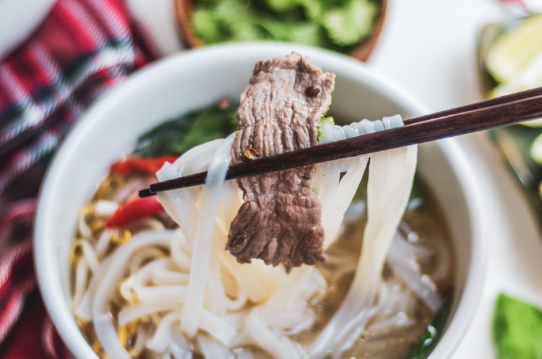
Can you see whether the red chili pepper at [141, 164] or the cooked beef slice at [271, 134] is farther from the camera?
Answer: red chili pepper
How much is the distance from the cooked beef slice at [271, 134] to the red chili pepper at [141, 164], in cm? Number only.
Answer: 9.4
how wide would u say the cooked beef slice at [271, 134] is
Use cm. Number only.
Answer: 2.6
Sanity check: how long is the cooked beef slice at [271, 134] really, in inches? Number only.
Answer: 2.6
